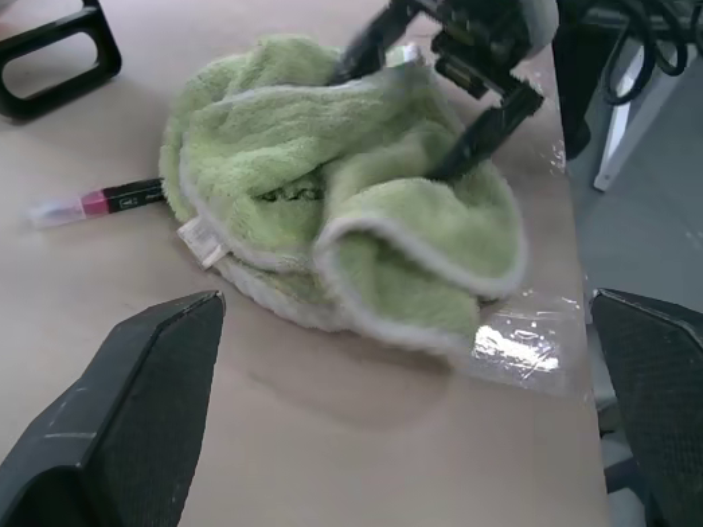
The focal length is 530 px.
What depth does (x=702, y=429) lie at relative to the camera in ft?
0.220

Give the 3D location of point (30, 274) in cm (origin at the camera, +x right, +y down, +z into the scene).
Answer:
(-13.2, 0.5, 22.1)

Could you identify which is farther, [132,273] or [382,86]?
[382,86]

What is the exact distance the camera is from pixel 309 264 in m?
0.221

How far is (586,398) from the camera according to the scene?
0.707ft

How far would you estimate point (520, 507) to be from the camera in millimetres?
181

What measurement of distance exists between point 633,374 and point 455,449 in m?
0.120

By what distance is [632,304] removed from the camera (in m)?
0.086

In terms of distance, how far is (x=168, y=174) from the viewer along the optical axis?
257 mm

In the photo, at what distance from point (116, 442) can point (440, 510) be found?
0.144 metres

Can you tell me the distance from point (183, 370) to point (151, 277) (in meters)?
0.160

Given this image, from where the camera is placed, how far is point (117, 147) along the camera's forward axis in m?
0.283

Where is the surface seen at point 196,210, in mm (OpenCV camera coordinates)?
(-69, -24, 243)

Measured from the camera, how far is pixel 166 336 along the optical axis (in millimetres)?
75

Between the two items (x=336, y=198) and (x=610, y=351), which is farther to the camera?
(x=336, y=198)

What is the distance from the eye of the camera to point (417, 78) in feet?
0.927

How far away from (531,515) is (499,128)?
171mm

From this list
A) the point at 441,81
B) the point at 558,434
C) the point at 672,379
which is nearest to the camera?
the point at 672,379

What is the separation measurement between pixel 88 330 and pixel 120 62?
0.189m

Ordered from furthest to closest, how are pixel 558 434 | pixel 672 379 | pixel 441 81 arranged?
pixel 441 81, pixel 558 434, pixel 672 379

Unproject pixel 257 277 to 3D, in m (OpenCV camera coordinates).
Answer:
(-0.040, 0.006, 0.230)

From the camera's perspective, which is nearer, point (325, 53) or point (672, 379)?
point (672, 379)

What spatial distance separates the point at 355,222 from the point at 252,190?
0.217 ft
